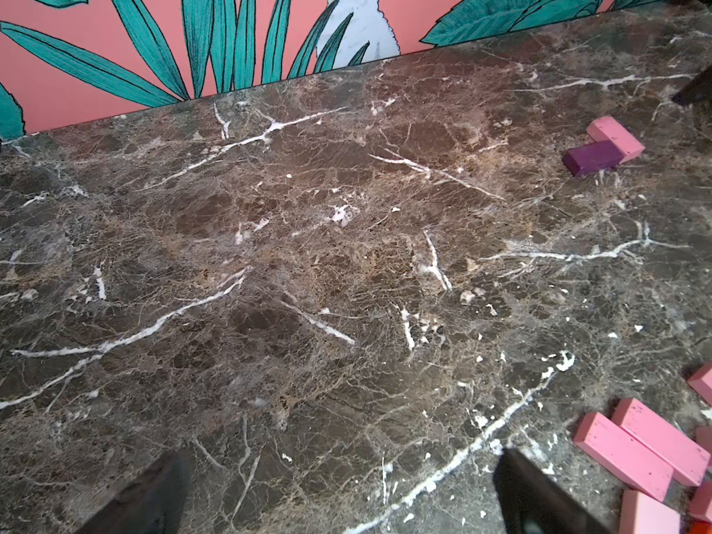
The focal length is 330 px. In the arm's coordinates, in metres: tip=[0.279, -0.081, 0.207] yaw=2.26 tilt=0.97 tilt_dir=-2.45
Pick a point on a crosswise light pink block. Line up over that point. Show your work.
Crosswise light pink block: pixel (649, 524)
Going straight down, the gripper lands at: (339, 470)
Offset right in the image: about 0.225 m
Offset up in the image: about -0.032 m
Image right, in the arm's axes = (cos(yaw), sin(yaw)) = (cos(2.26), sin(2.26)) = (-0.636, 0.772)
Image up, in the arm's axes = (-sin(yaw), cos(yaw)) = (-0.772, -0.636)
Move = offset right * image right + offset up * image up = 0.225 * (-0.636, 0.772) + (-0.032) * (-0.772, -0.636) = (-0.118, 0.194) m
New position = tip + move = (0.279, -0.081) + (-0.118, 0.194) = (0.161, 0.113) m
Length of the move = sqrt((-0.118)^2 + 0.194^2) = 0.227 m
Lined up to begin with (within 0.02 m)? 0.227 >= 0.02, so no
